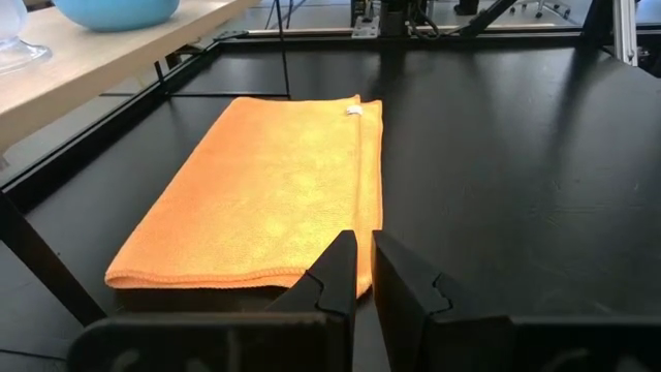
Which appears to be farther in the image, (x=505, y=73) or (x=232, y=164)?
(x=505, y=73)

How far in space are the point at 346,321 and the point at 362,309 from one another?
0.165m

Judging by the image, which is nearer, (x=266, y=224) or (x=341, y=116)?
(x=266, y=224)

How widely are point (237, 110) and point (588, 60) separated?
21.96 inches

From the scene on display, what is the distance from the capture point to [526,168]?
0.321 m

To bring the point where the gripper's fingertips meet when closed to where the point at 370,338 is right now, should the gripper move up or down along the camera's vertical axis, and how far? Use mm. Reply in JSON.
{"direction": "down", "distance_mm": 70}

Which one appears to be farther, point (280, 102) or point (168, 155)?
point (280, 102)

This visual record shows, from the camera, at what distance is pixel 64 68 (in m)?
0.169

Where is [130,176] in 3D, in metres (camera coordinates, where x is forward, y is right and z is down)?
(0.353, -0.215, -0.014)

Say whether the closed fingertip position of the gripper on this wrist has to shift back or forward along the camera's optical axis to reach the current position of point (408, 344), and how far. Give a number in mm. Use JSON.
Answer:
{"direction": "back", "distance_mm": 39}

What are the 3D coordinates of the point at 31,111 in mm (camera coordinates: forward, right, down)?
(139, -127, -33)

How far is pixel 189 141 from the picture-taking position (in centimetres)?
40.5

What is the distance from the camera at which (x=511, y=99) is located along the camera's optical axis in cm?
44.2

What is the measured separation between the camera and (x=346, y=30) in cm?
71.8

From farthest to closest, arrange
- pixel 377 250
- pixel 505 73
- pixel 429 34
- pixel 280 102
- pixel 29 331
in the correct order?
pixel 429 34
pixel 505 73
pixel 280 102
pixel 29 331
pixel 377 250

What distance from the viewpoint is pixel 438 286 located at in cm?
6.8

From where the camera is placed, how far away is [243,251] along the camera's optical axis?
24.9 cm

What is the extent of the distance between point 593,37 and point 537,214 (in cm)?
53.1

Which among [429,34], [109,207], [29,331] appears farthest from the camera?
[429,34]

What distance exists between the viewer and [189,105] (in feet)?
1.596

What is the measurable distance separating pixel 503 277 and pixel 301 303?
20.9cm

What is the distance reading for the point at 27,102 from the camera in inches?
5.40

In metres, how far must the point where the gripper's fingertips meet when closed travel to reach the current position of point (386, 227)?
0.165

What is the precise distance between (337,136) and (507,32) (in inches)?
20.21

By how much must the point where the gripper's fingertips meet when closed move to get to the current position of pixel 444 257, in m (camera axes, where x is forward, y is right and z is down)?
(0.133, 0.071, 0.031)

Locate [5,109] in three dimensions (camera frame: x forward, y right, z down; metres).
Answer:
(0.131, -0.129, -0.032)

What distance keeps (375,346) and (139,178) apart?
29.3 centimetres
